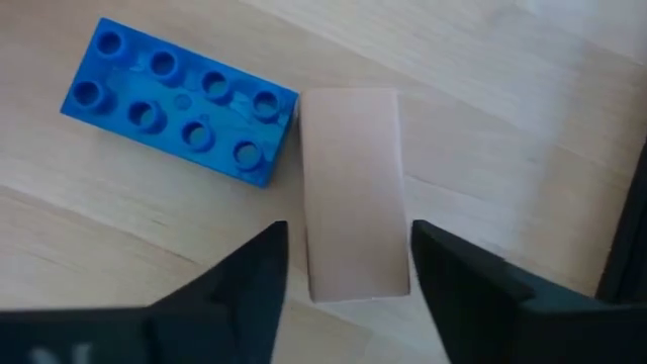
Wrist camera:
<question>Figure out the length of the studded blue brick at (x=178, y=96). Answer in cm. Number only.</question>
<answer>6.4</answer>
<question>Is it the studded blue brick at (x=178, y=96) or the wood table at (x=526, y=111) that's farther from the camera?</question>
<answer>wood table</answer>
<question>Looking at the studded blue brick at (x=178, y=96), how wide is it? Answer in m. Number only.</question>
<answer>0.032</answer>
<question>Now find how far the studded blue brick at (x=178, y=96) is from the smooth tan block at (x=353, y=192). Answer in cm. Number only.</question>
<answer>6.0</answer>
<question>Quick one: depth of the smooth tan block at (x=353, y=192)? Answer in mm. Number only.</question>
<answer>94</answer>
